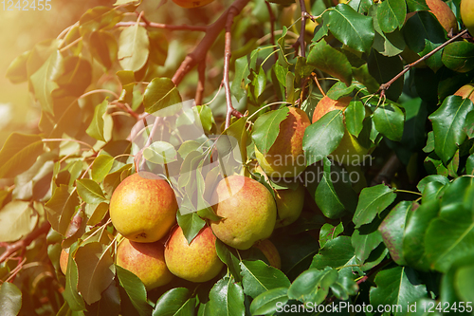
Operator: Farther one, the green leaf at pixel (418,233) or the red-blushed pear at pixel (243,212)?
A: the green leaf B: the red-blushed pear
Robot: B: the red-blushed pear
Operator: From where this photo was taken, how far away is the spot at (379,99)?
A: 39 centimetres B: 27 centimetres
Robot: A: 39 centimetres
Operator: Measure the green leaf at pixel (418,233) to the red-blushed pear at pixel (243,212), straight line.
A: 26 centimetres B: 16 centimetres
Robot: B: 16 centimetres
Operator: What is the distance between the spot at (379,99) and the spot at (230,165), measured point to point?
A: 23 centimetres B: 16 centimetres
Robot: B: 16 centimetres
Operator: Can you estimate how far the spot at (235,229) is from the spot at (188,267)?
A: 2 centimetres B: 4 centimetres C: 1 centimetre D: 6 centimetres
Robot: D: 6 centimetres
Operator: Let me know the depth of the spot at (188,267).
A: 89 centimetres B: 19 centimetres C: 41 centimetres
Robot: C: 41 centimetres
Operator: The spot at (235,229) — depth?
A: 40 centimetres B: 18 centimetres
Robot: A: 40 centimetres
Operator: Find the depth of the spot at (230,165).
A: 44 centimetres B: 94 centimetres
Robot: A: 44 centimetres
